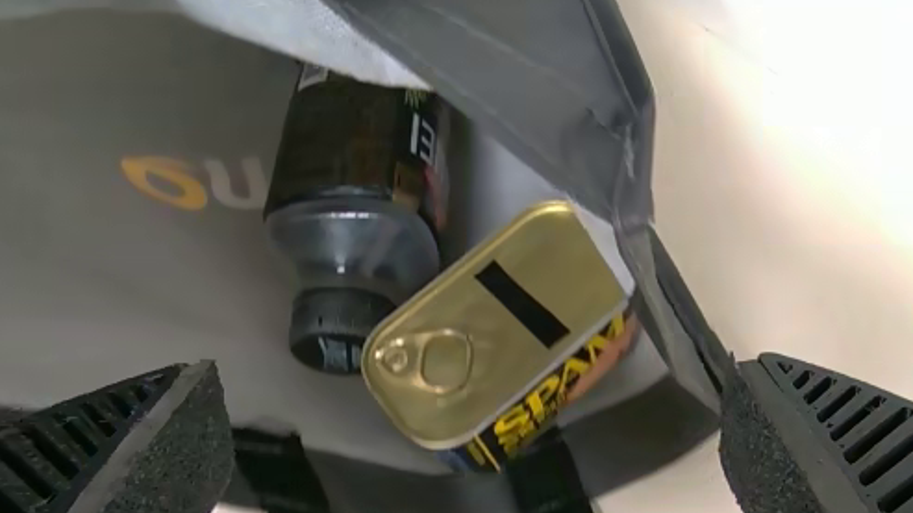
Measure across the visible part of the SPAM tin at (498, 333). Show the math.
Actual size ≈ 6.4 cm
Opposite edges: (448, 271), (558, 408)
Size in pixels = √((558 − 448)² + (408 − 271)²) = 176 px
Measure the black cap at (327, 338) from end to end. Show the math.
Actual size ≈ 3.3 cm
Opposite edges: (313, 367), (352, 289)
Size in pixels = √((352 − 313)² + (367 − 289)²) = 87 px
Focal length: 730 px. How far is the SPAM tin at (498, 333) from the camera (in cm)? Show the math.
Distance from the camera = focal length × actual size ÷ size in pixels = 730 × 6.4 ÷ 176 = 26.5 cm
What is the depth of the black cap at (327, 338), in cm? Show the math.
Distance from the camera = focal length × actual size ÷ size in pixels = 730 × 3.3 ÷ 87 = 27.7 cm
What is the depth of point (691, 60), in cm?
37.2
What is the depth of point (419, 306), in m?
0.259
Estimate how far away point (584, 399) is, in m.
0.289
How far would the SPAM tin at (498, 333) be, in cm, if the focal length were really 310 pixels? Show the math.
Distance from the camera = focal length × actual size ÷ size in pixels = 310 × 6.4 ÷ 176 = 11.3 cm
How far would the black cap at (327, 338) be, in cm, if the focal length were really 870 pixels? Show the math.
Distance from the camera = focal length × actual size ÷ size in pixels = 870 × 3.3 ÷ 87 = 33.0 cm
